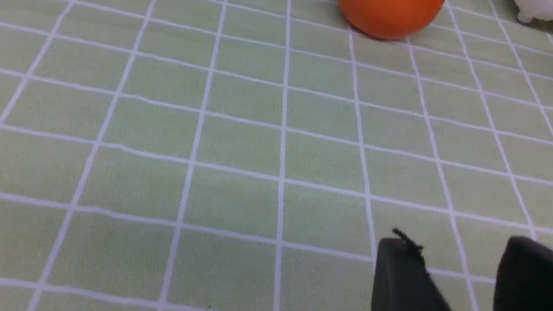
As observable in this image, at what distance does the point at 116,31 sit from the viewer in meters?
0.310

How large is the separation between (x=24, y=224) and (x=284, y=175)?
0.407 feet

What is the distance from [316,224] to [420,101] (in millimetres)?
136

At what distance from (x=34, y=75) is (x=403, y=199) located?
0.686ft

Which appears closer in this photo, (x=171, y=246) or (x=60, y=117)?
(x=171, y=246)

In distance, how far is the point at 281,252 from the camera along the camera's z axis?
23.4 cm

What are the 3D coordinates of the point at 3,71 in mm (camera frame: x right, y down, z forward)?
(-144, -45, 265)

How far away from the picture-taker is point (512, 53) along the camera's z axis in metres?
0.413

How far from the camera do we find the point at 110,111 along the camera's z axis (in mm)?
265

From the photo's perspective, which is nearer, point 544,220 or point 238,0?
point 544,220

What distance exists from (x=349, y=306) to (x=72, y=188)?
0.442ft

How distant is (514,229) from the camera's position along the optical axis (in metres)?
0.281

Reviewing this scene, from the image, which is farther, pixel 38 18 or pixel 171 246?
pixel 38 18

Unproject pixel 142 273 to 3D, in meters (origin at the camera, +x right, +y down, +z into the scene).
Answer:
(-0.056, 0.049, 0.211)

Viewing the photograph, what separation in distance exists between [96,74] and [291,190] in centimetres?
12.7

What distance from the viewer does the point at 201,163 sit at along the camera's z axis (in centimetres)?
25.7

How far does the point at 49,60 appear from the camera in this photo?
0.279m

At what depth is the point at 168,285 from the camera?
0.210 m

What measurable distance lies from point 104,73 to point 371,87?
16.8 cm

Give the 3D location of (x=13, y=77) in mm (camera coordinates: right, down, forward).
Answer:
(-138, -41, 264)

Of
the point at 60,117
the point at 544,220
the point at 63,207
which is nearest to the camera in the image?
the point at 63,207

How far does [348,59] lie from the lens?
350mm

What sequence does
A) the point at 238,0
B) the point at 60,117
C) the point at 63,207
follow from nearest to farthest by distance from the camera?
the point at 63,207
the point at 60,117
the point at 238,0
